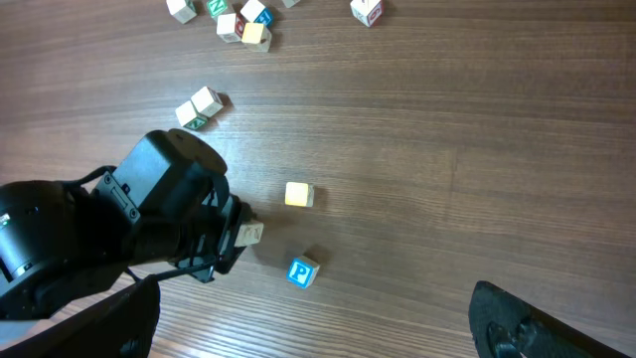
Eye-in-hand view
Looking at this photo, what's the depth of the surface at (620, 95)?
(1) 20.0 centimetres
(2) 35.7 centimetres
2

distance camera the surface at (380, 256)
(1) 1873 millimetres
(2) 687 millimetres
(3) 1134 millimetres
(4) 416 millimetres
4

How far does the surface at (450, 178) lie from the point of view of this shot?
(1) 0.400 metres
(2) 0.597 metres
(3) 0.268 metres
1

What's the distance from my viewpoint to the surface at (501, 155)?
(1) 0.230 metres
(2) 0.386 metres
2

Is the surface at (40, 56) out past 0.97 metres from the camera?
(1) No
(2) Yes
1

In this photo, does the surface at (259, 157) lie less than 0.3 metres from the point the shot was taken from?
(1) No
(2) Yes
1

